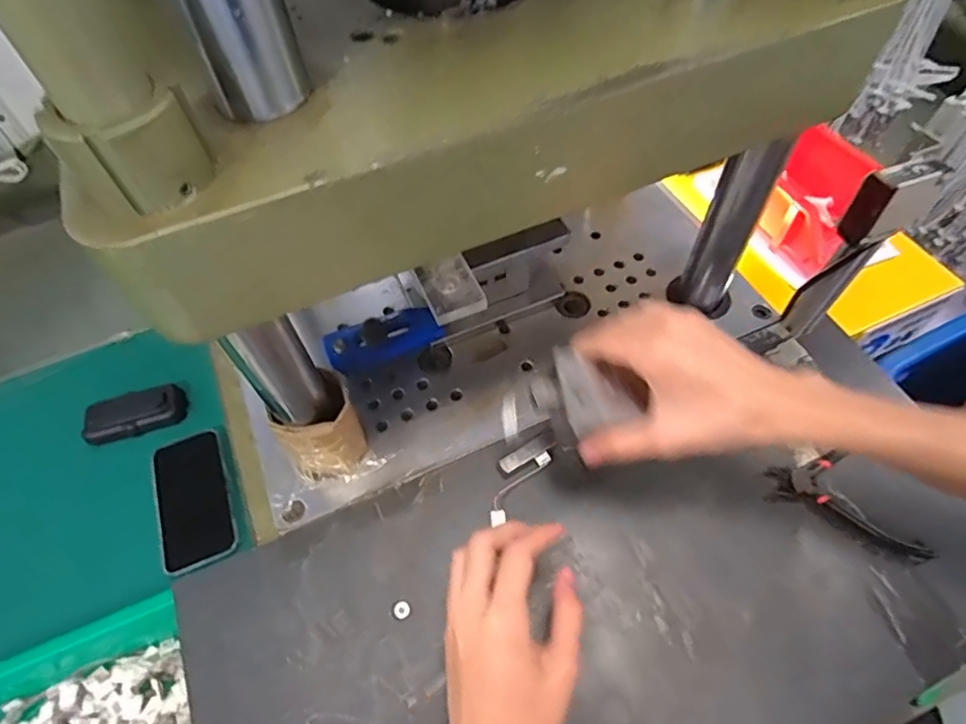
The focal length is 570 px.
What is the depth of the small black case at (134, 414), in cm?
64.8
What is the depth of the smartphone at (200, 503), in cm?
58.5
